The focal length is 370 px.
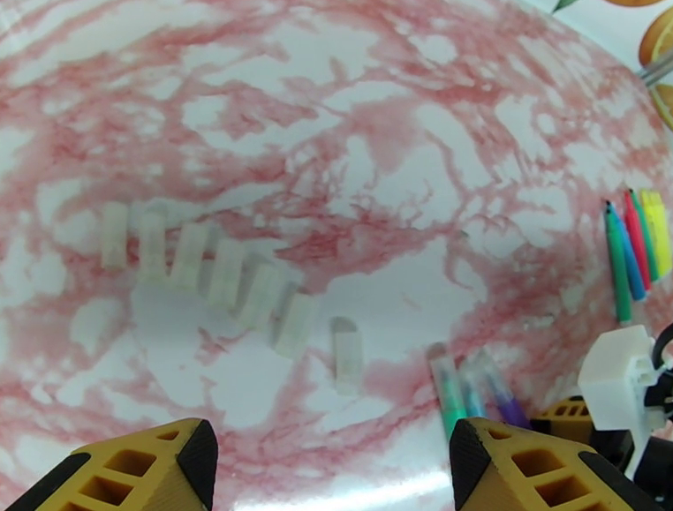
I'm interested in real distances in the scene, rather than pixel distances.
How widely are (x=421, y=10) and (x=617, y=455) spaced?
1.310 ft

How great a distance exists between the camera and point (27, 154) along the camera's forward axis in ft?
0.573

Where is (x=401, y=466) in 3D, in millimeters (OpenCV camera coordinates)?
(41, 132, 205)

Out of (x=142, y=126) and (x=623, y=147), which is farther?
(x=623, y=147)

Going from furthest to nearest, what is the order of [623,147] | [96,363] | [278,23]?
1. [623,147]
2. [278,23]
3. [96,363]

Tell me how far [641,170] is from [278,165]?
1.634 feet

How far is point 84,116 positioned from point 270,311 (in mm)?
182

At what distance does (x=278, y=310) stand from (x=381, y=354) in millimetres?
66

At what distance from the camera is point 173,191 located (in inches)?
7.93

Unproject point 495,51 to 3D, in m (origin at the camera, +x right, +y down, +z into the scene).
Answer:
(0.165, -0.211, 0.316)

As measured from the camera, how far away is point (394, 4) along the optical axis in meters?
0.289

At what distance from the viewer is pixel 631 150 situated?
1.241 ft

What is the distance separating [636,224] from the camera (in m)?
0.320

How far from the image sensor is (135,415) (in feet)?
0.556

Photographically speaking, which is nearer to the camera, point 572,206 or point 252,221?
point 252,221

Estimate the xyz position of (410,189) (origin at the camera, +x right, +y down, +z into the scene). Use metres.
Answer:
(0.049, -0.044, 0.246)

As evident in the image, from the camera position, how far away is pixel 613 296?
0.975ft

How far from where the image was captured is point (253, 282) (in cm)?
20.5

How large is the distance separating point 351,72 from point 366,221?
116 mm

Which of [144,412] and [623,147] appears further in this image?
[623,147]

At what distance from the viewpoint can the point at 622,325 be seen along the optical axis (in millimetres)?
295

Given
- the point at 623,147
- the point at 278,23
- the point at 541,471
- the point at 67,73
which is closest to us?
the point at 541,471

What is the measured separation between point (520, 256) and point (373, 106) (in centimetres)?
15.8
